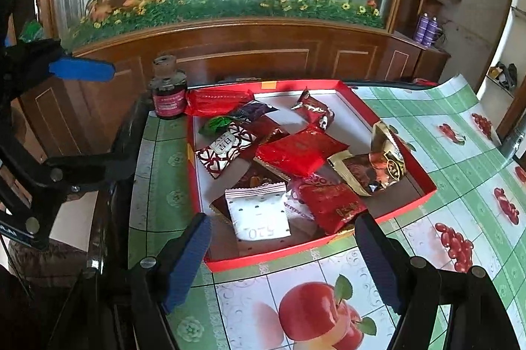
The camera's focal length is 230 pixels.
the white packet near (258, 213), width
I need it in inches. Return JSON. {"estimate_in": 1.9}
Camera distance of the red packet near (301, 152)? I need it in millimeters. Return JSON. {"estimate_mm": 238}
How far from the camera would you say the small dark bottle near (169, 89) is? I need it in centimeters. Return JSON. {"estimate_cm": 27.8}
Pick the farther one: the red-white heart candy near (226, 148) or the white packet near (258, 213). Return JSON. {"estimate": "red-white heart candy"}
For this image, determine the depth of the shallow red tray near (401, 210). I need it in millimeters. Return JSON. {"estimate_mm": 214}
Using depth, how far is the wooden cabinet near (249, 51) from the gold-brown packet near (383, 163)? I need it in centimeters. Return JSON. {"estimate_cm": 92.7}
